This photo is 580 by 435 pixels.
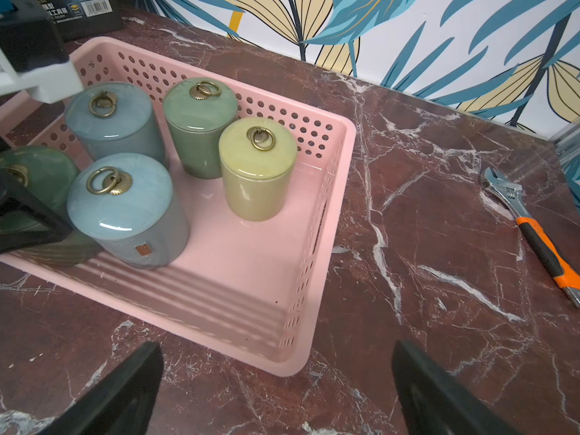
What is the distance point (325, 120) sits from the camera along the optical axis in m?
0.296

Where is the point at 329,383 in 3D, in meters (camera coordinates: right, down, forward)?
(0.038, 0.150, 0.241)

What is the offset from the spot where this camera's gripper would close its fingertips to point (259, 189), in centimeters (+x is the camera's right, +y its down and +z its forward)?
(-2.6, -7.6, 14.8)

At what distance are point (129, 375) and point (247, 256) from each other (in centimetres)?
20.8

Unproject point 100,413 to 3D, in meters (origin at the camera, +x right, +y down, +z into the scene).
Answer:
(-0.050, 0.048, 0.062)

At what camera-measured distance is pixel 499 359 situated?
282mm

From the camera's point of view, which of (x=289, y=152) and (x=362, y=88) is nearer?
(x=289, y=152)

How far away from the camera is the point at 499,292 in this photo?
0.319 m

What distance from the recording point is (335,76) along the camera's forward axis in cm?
47.0

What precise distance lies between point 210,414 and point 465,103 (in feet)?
2.073

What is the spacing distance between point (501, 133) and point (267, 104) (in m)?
0.446

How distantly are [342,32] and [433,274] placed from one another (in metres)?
0.421

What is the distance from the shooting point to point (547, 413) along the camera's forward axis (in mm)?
266

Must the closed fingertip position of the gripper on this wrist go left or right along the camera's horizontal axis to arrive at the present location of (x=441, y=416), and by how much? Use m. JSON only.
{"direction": "right", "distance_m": 0.048}

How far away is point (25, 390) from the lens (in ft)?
0.646

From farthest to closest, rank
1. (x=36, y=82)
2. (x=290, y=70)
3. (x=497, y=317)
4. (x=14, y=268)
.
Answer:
(x=290, y=70) > (x=497, y=317) > (x=14, y=268) > (x=36, y=82)

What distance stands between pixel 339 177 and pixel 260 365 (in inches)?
6.74

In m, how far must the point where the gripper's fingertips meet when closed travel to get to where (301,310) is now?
0.102

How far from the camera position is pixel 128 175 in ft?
0.636

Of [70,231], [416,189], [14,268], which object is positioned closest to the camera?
[70,231]

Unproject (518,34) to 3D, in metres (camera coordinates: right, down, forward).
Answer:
(0.364, -0.272, 0.409)

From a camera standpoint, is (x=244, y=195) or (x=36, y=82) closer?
(x=36, y=82)

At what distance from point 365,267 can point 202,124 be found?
0.786 ft

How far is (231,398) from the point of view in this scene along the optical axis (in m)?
0.222

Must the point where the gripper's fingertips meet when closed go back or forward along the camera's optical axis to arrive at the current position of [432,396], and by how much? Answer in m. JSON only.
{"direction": "back", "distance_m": 0.019}

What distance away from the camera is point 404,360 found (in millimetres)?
92
